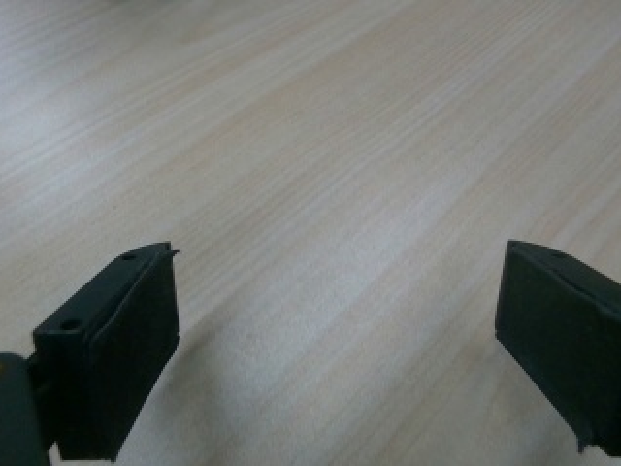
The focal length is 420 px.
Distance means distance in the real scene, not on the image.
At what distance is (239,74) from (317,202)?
7.3 cm

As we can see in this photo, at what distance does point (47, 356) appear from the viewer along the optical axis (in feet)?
0.199

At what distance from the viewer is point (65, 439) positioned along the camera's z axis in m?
0.065

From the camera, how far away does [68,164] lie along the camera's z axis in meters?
0.146

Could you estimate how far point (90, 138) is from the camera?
0.153 metres

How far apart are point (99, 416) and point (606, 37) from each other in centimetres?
22.8

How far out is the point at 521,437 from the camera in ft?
0.323

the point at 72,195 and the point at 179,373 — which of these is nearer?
the point at 179,373

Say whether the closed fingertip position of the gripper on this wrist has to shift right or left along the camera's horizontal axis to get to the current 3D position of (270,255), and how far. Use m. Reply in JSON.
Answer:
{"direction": "left", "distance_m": 0.020}

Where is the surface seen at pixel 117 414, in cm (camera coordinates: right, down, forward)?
(-3.2, 3.0, 6.9)

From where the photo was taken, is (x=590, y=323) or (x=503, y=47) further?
(x=503, y=47)

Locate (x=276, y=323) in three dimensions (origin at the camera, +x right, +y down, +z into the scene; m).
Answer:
(-0.009, 0.024, 0.114)

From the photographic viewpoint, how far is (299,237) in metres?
0.129

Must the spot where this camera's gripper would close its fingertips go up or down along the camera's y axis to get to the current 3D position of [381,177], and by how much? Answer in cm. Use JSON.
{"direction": "up", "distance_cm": 2.6}

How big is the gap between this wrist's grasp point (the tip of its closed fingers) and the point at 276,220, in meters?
0.029

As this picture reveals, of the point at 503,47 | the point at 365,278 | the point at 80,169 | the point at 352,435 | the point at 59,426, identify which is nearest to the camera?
the point at 59,426

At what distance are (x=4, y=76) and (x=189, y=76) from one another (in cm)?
7.8

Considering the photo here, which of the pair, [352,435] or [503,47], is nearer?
[352,435]

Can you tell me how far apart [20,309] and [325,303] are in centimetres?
8.6

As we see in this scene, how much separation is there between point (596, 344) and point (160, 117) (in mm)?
150

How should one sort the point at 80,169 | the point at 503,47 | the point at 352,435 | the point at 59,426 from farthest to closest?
the point at 503,47 → the point at 80,169 → the point at 352,435 → the point at 59,426

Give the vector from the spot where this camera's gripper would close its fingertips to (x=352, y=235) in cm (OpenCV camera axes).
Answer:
(0.5, -0.7, 1.6)

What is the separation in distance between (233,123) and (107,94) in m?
0.055

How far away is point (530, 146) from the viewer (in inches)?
5.84

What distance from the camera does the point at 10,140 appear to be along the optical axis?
15.3 centimetres

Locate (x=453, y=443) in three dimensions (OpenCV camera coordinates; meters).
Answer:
(0.033, 0.049, 0.098)

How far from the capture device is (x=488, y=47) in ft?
0.589
